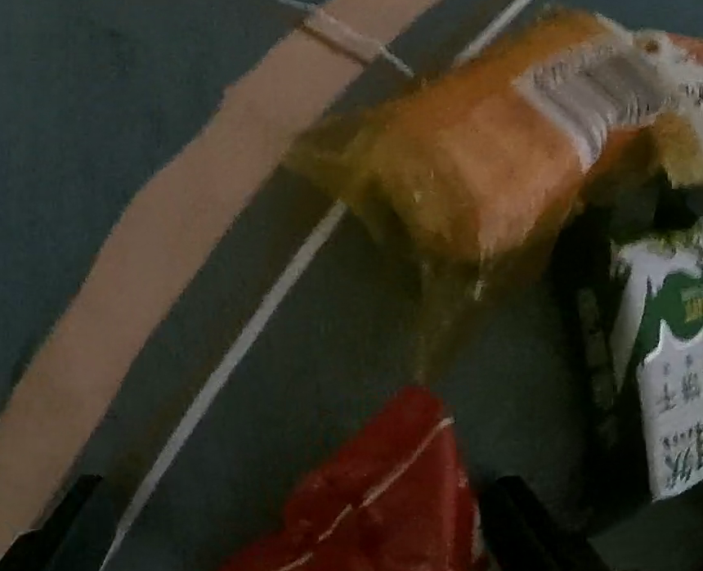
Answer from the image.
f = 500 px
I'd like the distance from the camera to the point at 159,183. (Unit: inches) 5.4 in
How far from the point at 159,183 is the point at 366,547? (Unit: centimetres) 11.1 cm
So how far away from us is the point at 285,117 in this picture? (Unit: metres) 0.145 m
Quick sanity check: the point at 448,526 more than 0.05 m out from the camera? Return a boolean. true
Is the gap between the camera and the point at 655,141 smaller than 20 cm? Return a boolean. true
